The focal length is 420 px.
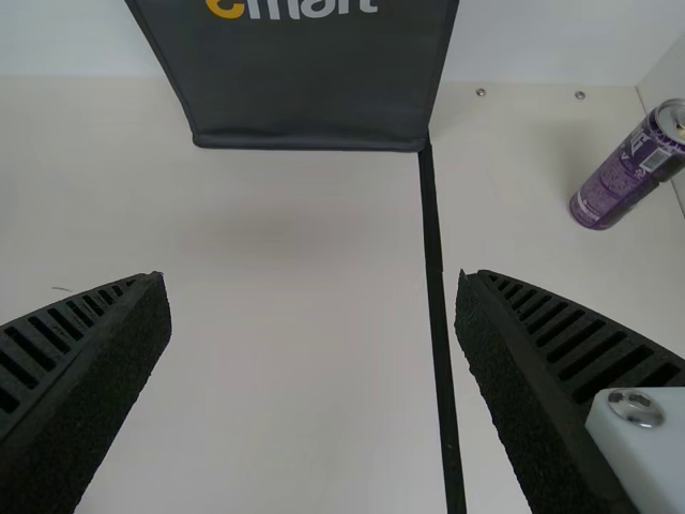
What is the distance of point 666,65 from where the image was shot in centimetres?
55.0

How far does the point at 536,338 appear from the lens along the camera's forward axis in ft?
0.275

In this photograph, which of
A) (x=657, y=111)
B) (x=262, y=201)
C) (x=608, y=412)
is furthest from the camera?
(x=262, y=201)

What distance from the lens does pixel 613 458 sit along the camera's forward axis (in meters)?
0.058

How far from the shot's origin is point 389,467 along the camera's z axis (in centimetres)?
38.6

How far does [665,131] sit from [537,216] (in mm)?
158

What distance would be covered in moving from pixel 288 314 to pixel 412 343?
0.134 metres

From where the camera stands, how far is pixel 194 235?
485 mm

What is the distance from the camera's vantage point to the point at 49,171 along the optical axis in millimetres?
519

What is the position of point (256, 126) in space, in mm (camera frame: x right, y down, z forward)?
(-107, -159, 516)

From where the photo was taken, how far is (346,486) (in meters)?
0.379

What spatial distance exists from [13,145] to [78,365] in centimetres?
61.6

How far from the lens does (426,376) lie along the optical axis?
422 mm

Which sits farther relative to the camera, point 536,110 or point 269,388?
point 536,110

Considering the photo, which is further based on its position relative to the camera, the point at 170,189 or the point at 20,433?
the point at 170,189

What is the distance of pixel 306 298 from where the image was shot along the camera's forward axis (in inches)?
17.92

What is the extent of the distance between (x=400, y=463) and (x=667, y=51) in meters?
0.616

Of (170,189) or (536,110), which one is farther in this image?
(536,110)

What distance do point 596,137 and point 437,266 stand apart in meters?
0.303

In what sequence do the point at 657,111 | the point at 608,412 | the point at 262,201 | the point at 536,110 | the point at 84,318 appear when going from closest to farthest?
the point at 608,412
the point at 84,318
the point at 657,111
the point at 262,201
the point at 536,110

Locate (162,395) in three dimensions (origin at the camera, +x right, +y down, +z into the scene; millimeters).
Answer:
(-177, 136, 409)

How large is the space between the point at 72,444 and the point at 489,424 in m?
0.404

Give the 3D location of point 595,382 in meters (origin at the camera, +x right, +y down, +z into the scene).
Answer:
(0.044, 0.022, 0.072)
